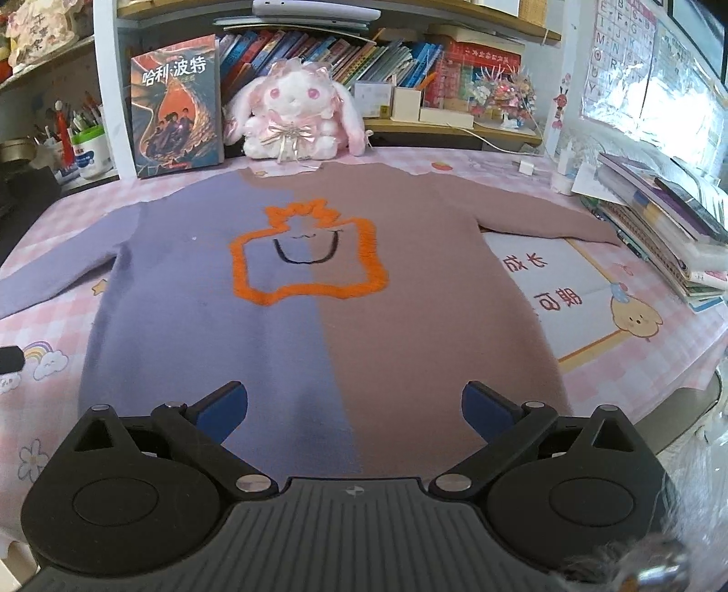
In this image, the depth of the spot at (494,64) is roughly 23 inches.
Of the spot at (534,79) and the spot at (199,364), the lower depth value goes to the spot at (199,364).
Of the pair the spot at (565,178) and the spot at (601,306), the one farther out is the spot at (565,178).
